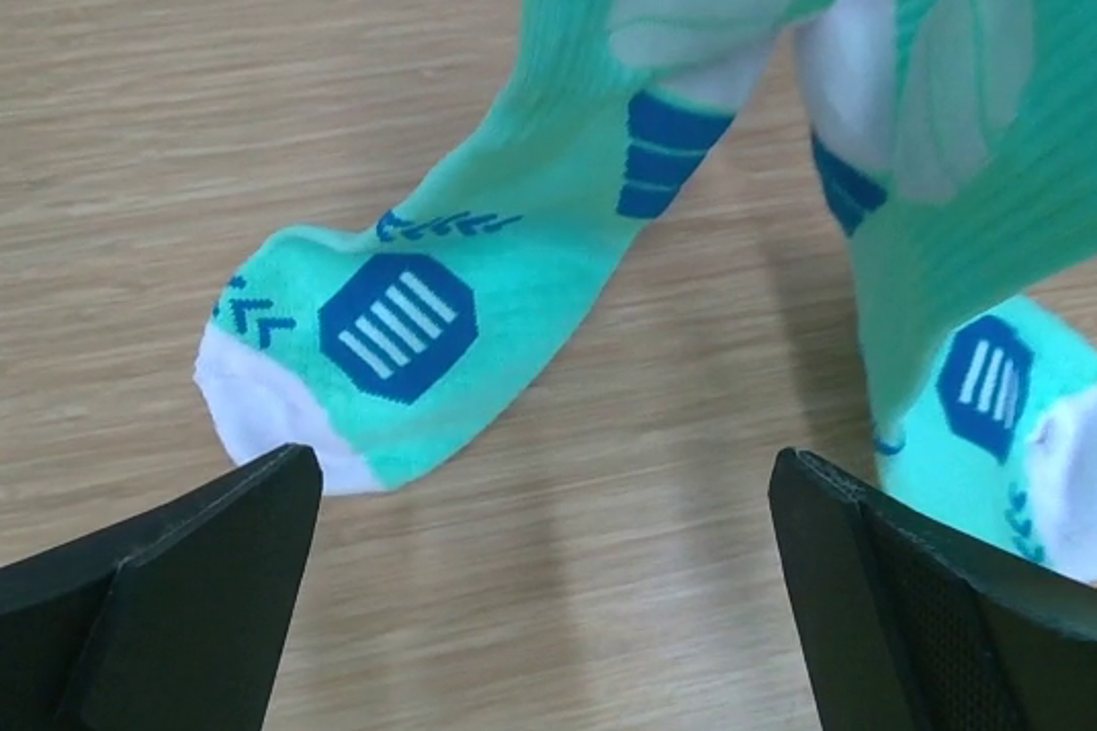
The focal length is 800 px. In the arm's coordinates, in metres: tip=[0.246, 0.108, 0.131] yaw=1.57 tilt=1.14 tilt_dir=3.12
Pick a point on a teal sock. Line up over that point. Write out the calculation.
Teal sock: at (371, 349)
Spot straight below the gripper: (532, 530)
Offset right in the picture ≈ -0.051 m
Offset up in the picture ≈ 0.051 m
Picture right, in the arm's axes = (cos(yaw), sin(yaw)) = (cos(1.57), sin(1.57)) = (0.001, 1.000)
Picture up, in the arm's axes = (-sin(yaw), cos(yaw)) = (-1.000, 0.001)
Move = offset right * picture right + offset up * picture up = -0.051 * (0.001, 1.000) + 0.051 * (-1.000, 0.001) = (-0.051, -0.051) m
New position = tip + move = (0.246, 0.108) + (-0.051, -0.051) = (0.195, 0.057) m
Length of the move = sqrt((-0.051)^2 + (-0.051)^2) = 0.072 m
Lined up before the move (within 0.02 m)? 0.072 >= 0.02, so no
